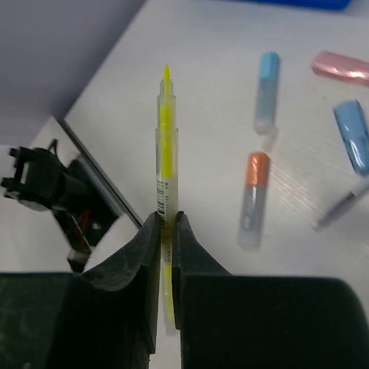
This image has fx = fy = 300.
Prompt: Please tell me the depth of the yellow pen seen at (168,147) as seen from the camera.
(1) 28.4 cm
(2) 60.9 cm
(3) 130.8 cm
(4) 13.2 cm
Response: (4)

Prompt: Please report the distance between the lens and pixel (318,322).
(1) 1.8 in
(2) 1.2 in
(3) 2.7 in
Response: (2)

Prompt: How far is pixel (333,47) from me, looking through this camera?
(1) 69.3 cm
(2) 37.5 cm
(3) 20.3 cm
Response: (2)

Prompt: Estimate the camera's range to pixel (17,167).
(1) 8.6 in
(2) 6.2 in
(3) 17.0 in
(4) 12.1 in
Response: (3)

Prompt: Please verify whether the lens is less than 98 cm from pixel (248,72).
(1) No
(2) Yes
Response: (2)

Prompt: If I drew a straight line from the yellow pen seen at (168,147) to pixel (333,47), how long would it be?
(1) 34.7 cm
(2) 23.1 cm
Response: (1)

